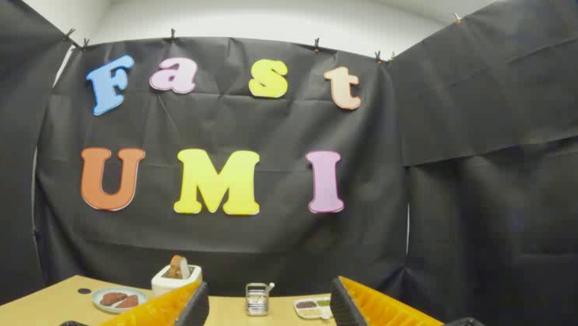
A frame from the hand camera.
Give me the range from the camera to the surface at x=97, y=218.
87 cm
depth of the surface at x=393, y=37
158 cm
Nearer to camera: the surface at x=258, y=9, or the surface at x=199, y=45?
the surface at x=199, y=45
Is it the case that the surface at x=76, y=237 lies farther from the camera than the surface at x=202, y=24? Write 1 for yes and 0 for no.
0
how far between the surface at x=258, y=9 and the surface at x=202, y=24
42 cm
